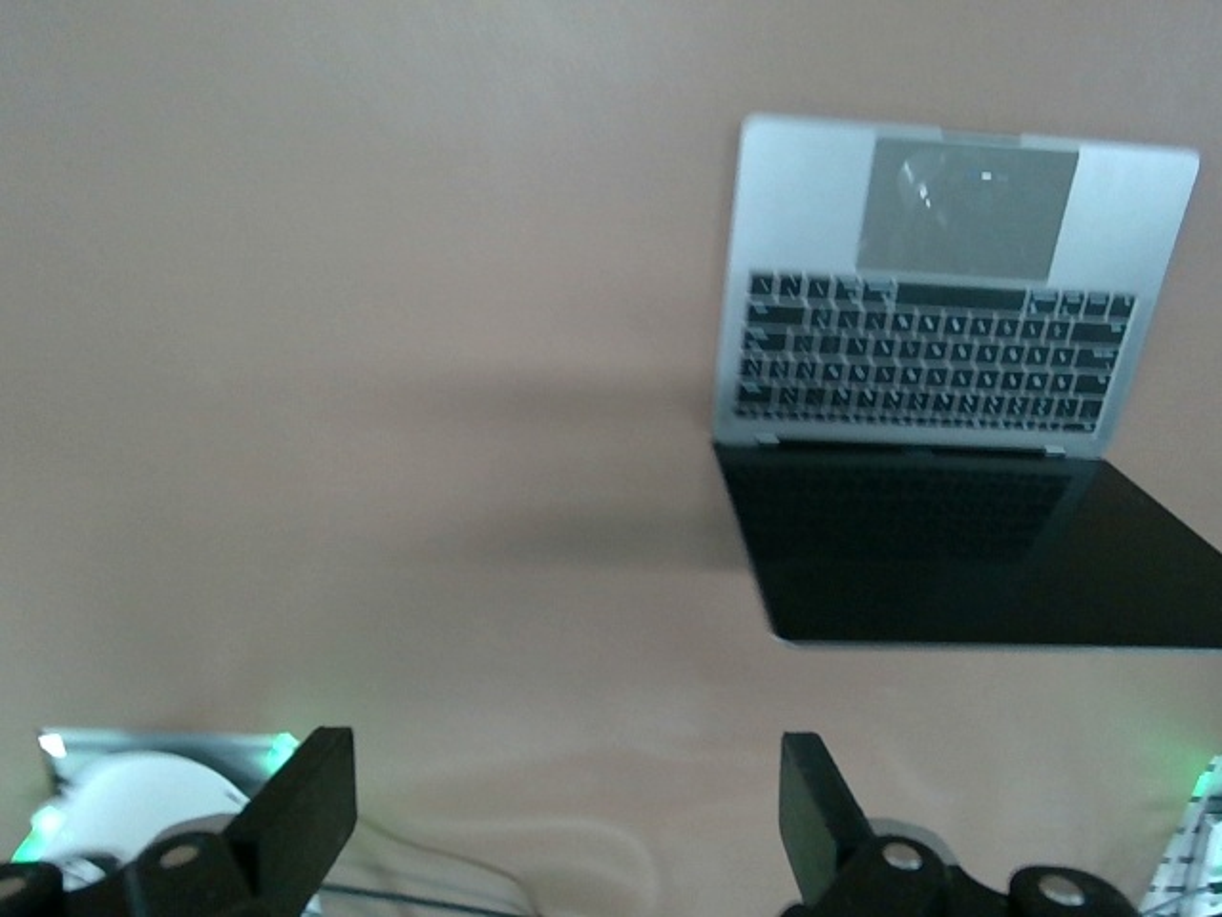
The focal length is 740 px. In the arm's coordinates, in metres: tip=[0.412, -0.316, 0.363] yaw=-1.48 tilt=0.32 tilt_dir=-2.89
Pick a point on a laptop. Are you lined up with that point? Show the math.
Laptop: at (944, 291)
Going straight down, the gripper lands at: (570, 344)
Offset right in the image ≈ 0.254 m
Offset up in the image ≈ 0.029 m
Image right, in the arm's axes = (cos(yaw), sin(yaw)) = (cos(-1.48), sin(-1.48)) = (0.091, -0.996)
Image up, in the arm's axes = (-sin(yaw), cos(yaw)) = (0.996, 0.091)
Move = offset right × image right + offset up × image up = 0.254 × (0.091, -0.996) + 0.029 × (0.996, 0.091) = (0.052, -0.250) m
Target = tip + move = (0.412, -0.316) + (0.052, -0.250) = (0.464, -0.566) m
Distance to move = √(0.052² + (-0.250)²) = 0.255 m
Lined up (within 0.02 m)? 0.255 ≥ 0.02, so no
